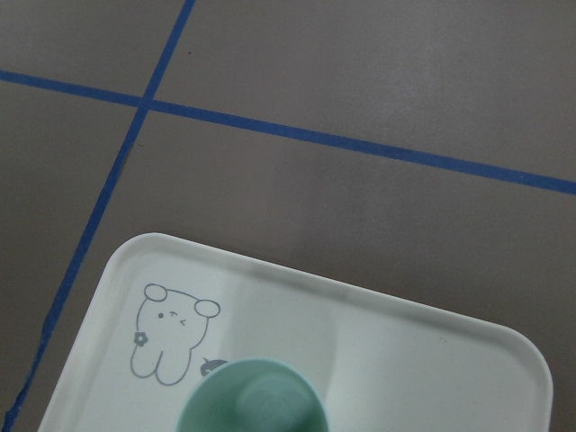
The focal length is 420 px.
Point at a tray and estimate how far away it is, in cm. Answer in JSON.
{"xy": [405, 342], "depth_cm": 30.8}
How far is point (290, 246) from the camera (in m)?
0.33
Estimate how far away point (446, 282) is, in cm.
32.5
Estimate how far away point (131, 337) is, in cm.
30.7
